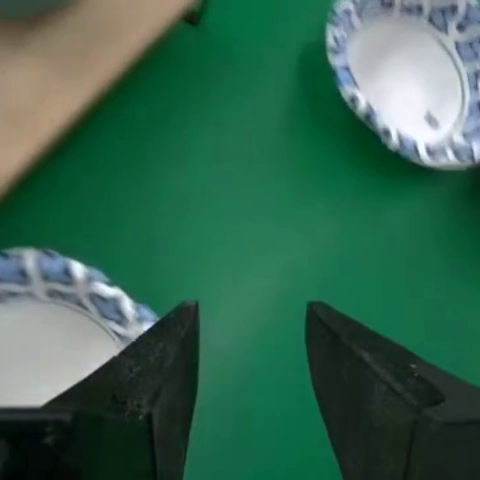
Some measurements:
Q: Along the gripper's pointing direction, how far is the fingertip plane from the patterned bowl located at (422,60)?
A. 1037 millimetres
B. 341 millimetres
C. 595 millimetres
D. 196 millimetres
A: B. 341 millimetres
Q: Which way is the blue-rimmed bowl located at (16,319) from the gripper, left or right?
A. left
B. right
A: A. left
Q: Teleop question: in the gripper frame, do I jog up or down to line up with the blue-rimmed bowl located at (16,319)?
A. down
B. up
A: A. down
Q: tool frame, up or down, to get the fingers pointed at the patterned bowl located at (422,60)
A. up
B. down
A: A. up
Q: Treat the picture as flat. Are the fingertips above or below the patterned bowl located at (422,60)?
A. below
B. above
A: A. below
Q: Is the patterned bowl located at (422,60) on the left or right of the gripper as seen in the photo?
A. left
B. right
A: B. right
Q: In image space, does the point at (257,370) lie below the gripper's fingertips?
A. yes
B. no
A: A. yes
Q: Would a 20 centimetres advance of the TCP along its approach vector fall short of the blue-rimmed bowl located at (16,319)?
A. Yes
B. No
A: B. No
